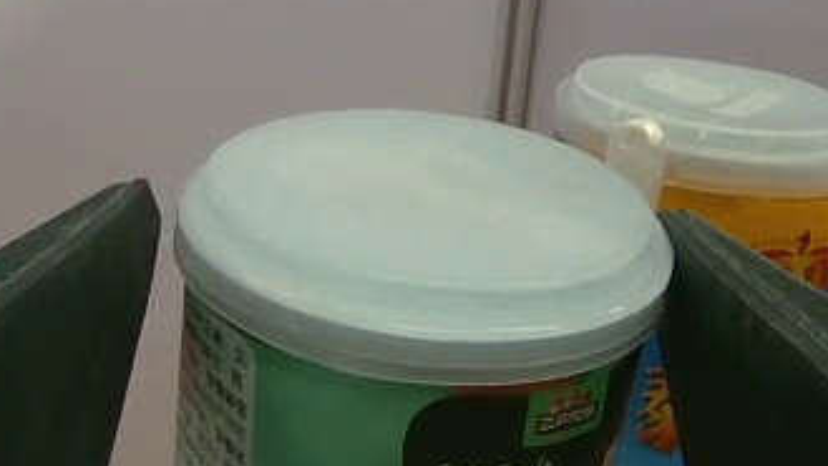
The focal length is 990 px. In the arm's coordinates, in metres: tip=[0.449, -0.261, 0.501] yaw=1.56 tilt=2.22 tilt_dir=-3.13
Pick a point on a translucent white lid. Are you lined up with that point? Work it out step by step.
Translucent white lid: at (378, 240)
Where the gripper would land if lowered straight down: (397, 219)
Gap right in the image ≈ -0.003 m
Gap up in the image ≈ -0.029 m
Image right, in the arm's axes = (cos(yaw), sin(yaw)) = (cos(1.56), sin(1.56)) = (0.011, 1.000)
Image up, in the arm's axes = (-sin(yaw), cos(yaw)) = (-1.000, 0.011)
Move = gap right × image right + gap up × image up = -0.003 × (0.011, 1.000) + (-0.029) × (-1.000, 0.011) = (0.029, -0.003) m
Goal = tip + move = (0.449, -0.261) + (0.029, -0.003) = (0.478, -0.264) m
Length of the move = √(0.029² + (-0.003)²) = 0.029 m
Lined up (within 0.02 m)? 0.029 ≥ 0.02, so no
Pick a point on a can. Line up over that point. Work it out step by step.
Can: at (424, 290)
Where the gripper would land if lowered straight down: (397, 219)
Gap right in the image ≈ 0.003 m
Gap up in the image ≈ -0.039 m
Image right, in the arm's axes = (cos(yaw), sin(yaw)) = (cos(1.56), sin(1.56)) = (0.011, 1.000)
Image up, in the arm's axes = (-sin(yaw), cos(yaw)) = (-1.000, 0.011)
Move = gap right × image right + gap up × image up = 0.003 × (0.011, 1.000) + (-0.039) × (-1.000, 0.011) = (0.039, 0.003) m
Goal = tip + move = (0.449, -0.261) + (0.039, 0.003) = (0.488, -0.258) m
Length of the move = √(0.039² + 0.003²) = 0.039 m
Already lined up (within 0.02 m)? 0.039 ≥ 0.02, so no
